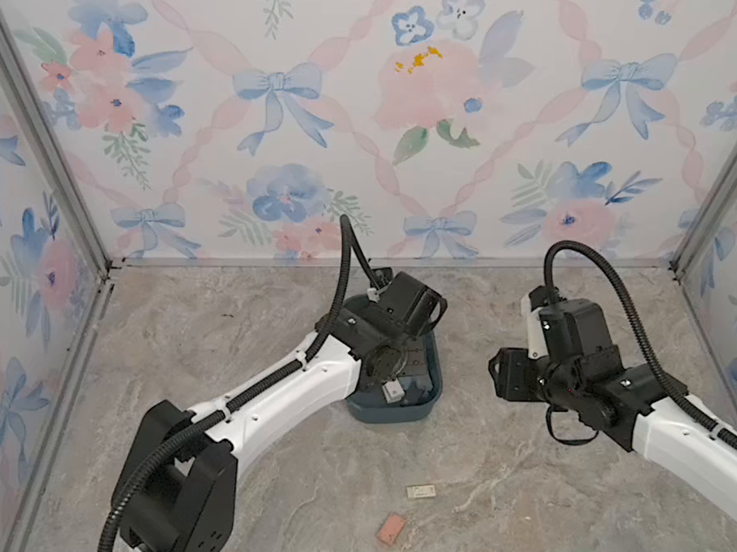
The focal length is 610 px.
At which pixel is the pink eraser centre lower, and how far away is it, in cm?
(392, 523), 88.9 cm
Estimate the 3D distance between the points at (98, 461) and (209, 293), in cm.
37.3
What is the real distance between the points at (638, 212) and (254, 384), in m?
0.933
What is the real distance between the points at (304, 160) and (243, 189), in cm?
13.3
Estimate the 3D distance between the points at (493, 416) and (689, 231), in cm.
57.8
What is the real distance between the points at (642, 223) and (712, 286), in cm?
17.8
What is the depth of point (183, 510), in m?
0.482
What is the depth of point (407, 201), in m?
1.159
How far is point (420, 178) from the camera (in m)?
1.113
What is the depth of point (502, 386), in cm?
76.6
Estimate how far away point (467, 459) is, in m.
0.961
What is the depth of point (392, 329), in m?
0.683
